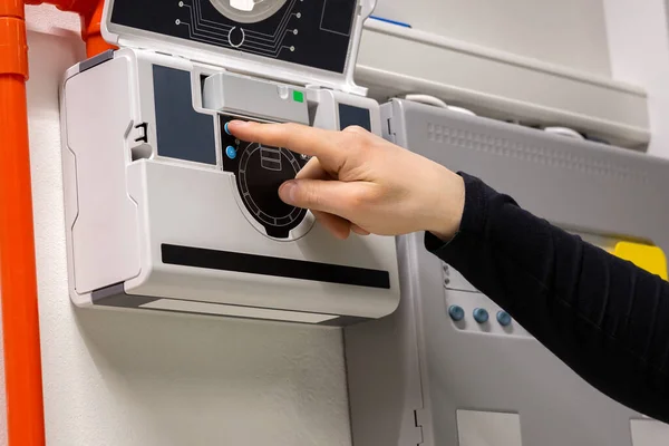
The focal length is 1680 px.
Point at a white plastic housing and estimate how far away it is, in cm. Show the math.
Pixel: (188, 210)
Opposite edges: (65, 136), (379, 317)
Span in the image = sqrt((379 - 65)^2 + (317 - 136)^2) = 362 px
Actual span ≈ 27.3 cm
Distance = focal length * actual span / span in the image = 1680 * 27.3 / 362 = 126.7 cm
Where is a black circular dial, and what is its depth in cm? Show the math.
Pixel: (264, 183)
Opposite edges: (224, 132), (289, 234)
Span in the image = sqrt((289 - 224)^2 + (234 - 132)^2) = 121 px
Actual span ≈ 9.4 cm
Distance = focal length * actual span / span in the image = 1680 * 9.4 / 121 = 130.5 cm
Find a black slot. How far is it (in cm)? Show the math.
Pixel: (274, 267)
Opposite edges: (163, 253), (388, 280)
Span in the image = sqrt((388 - 163)^2 + (280 - 253)^2) = 227 px
Actual span ≈ 17.4 cm
Distance = focal length * actual span / span in the image = 1680 * 17.4 / 227 = 128.8 cm
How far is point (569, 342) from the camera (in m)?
1.277
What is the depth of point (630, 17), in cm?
186.0
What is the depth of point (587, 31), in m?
1.853
